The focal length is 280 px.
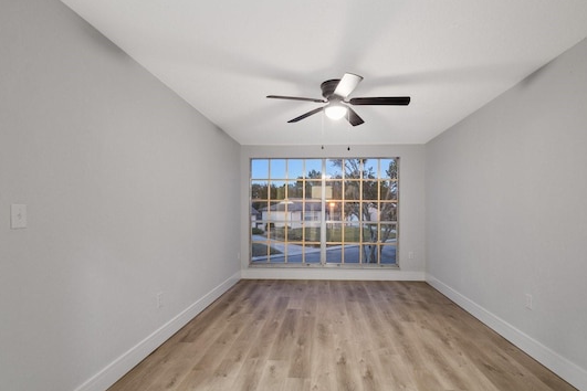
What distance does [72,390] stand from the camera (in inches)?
66.8

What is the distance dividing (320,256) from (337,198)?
114cm

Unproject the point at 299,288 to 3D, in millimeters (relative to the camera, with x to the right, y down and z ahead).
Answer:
(103, 1483, 4382)

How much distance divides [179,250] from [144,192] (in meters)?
0.81

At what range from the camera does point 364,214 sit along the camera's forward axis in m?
5.17

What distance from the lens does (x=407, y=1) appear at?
5.32ft

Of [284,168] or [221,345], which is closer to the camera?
[221,345]

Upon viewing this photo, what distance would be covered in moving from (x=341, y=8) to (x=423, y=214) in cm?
404

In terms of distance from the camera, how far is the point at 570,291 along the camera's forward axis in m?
1.88

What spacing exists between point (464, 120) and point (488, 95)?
29.6 inches

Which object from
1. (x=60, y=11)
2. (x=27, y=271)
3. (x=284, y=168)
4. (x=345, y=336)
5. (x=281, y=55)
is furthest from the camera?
(x=284, y=168)

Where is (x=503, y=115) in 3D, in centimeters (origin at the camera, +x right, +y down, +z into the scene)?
(210, -79, 274)

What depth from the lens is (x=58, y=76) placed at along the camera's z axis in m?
1.73

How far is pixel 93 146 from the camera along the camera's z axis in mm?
1954

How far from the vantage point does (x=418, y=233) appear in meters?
4.84

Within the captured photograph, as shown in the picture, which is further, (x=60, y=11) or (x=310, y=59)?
(x=310, y=59)

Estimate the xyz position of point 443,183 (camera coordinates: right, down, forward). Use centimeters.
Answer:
(228, -17, 414)

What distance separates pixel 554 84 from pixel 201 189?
3556 mm

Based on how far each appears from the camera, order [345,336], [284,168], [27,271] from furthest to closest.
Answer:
[284,168] → [345,336] → [27,271]

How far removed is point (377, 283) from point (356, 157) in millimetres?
2235

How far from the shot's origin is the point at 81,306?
178 centimetres

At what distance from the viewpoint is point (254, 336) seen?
8.90ft

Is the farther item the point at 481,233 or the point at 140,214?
the point at 481,233
